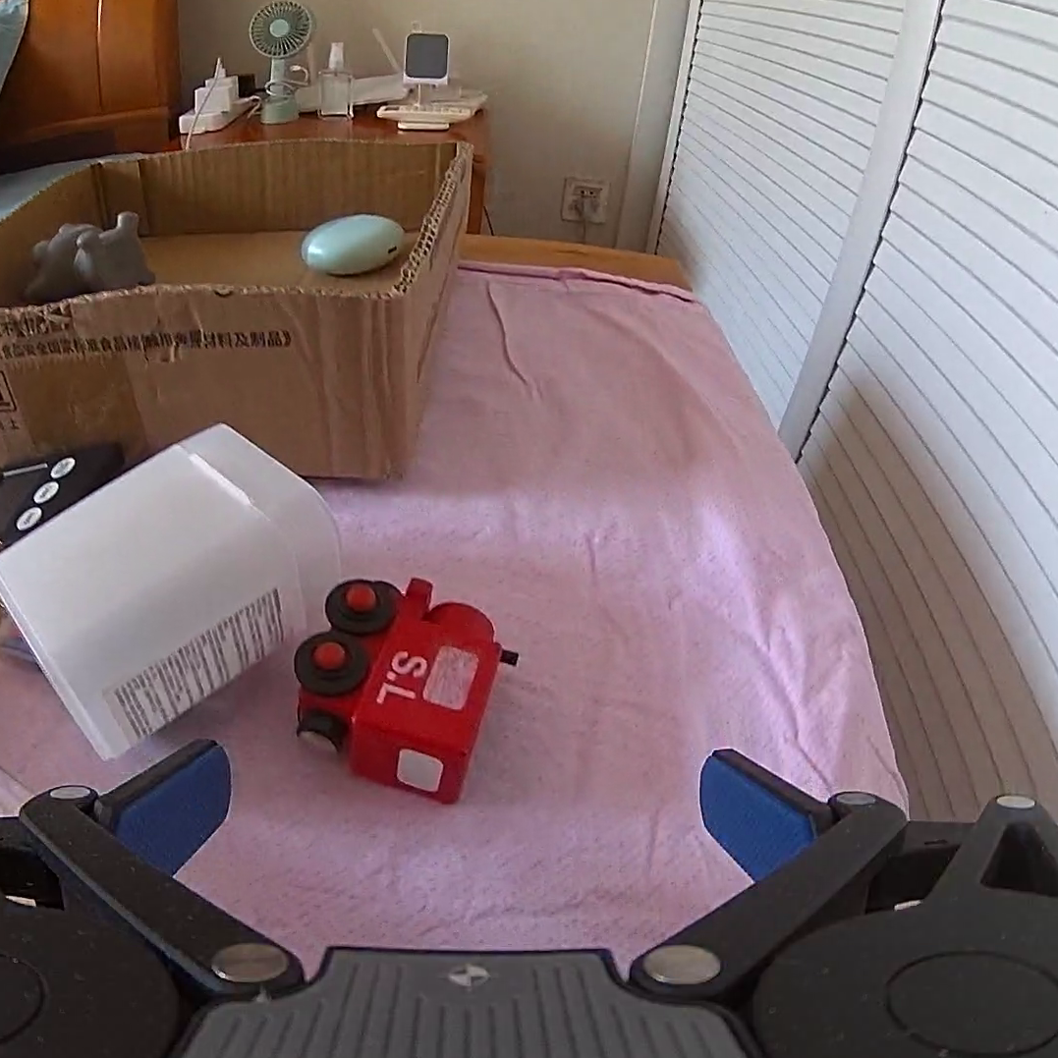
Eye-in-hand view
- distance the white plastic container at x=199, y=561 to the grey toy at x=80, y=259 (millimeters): 250
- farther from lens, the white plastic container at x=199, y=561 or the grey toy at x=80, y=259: grey toy
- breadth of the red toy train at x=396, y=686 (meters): 0.05
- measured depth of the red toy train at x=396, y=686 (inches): 7
